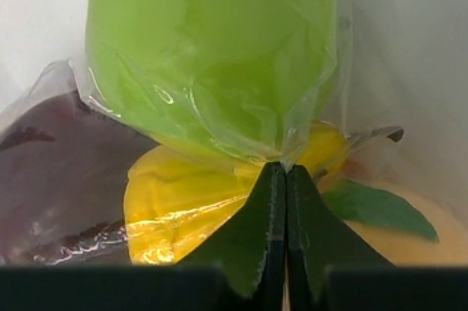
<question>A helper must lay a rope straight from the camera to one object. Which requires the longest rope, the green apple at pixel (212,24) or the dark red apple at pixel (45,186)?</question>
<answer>the dark red apple</answer>
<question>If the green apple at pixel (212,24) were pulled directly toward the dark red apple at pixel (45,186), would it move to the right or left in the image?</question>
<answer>left</answer>
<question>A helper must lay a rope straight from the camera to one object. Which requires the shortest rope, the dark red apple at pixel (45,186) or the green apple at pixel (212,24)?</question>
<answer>the green apple</answer>
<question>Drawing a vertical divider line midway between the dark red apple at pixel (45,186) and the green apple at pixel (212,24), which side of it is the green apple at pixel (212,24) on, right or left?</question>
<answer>right</answer>
